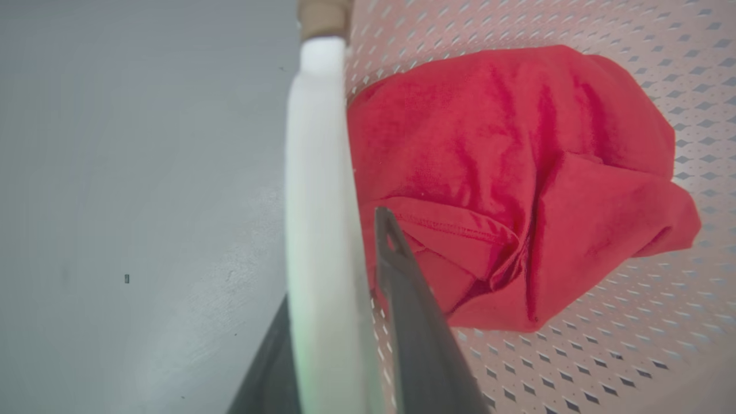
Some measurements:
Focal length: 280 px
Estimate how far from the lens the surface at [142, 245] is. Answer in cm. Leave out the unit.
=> 31.9
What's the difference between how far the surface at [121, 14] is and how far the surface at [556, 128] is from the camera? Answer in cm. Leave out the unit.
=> 13.3
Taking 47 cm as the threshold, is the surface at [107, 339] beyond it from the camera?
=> no
